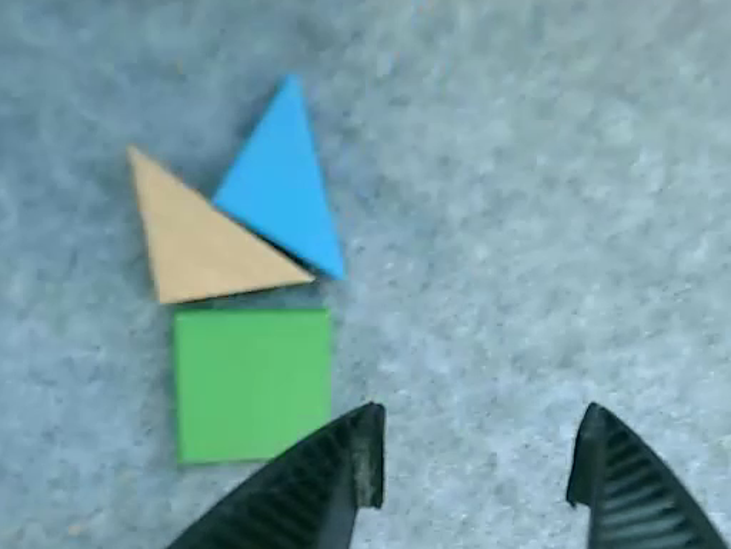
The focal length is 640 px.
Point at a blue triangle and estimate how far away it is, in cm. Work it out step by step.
Location: (280, 182)
Edges: (214, 201), (322, 176)
Apparent size = sqrt((322 - 214)^2 + (201 - 176)^2) = 111 px
Actual size: about 2.4 cm
Depth = focal length * actual size / apparent size = 640 * 2.4 / 111 = 13.8 cm
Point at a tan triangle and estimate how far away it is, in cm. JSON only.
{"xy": [196, 248], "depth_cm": 14.3}
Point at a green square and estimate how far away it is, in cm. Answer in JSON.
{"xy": [253, 382], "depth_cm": 15.0}
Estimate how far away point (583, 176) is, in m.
0.169
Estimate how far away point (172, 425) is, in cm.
15.7
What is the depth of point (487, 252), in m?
0.167
